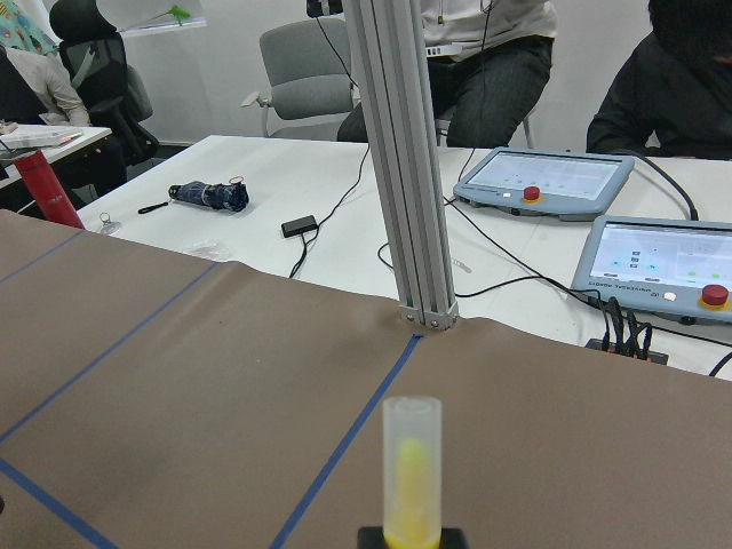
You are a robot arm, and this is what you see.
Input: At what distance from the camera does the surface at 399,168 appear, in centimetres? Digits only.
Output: 53.1
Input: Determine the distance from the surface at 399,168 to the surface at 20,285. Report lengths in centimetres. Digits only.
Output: 78.6
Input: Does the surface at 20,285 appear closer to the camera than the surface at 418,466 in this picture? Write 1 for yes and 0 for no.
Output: 0
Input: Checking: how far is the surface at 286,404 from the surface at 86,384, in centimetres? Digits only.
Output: 29.1
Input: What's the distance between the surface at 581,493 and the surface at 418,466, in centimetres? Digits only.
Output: 37.3
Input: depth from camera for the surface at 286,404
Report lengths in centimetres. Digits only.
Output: 59.1
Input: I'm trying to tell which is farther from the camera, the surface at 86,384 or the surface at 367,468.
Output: surface at 86,384
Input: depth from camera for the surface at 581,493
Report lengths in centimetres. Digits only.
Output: 44.5
